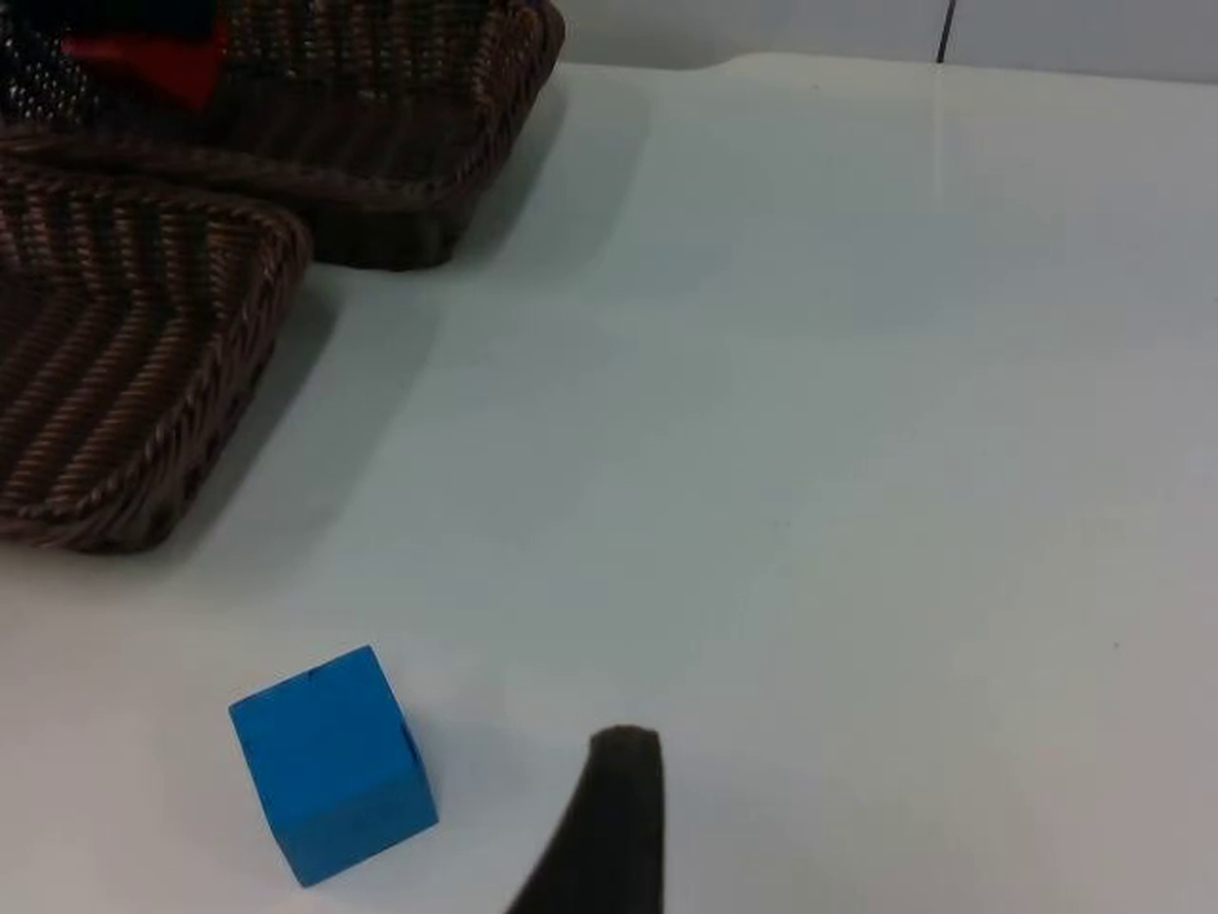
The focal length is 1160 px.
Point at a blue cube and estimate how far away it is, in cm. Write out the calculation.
Location: (333, 764)
Endpoints: (295, 677), (372, 853)
Span in the image = sqrt((372 - 295)^2 + (853 - 677)^2) = 192 px
Physical span ≈ 6.5 cm
Depth = focal length * physical span / span in the image = 1160 * 6.5 / 192 = 39.3 cm
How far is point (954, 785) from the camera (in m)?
0.411
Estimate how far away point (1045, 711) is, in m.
0.430
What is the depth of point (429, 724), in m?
0.430
